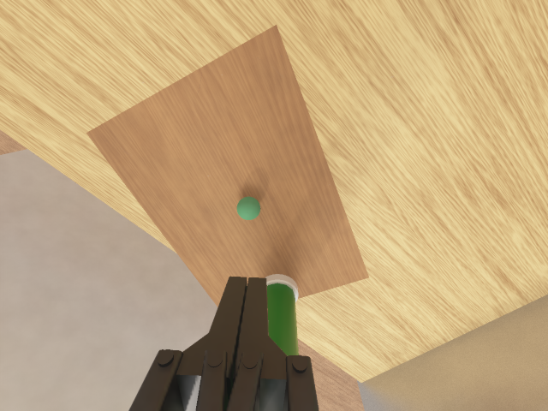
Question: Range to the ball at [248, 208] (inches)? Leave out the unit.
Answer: 16.1

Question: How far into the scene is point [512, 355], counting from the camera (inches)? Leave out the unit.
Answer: 19.4

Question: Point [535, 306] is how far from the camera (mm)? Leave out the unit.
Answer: 517

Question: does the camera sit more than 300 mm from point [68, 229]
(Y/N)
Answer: Y.

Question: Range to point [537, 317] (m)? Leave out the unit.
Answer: 0.504

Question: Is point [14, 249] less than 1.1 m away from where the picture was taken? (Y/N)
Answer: Y.

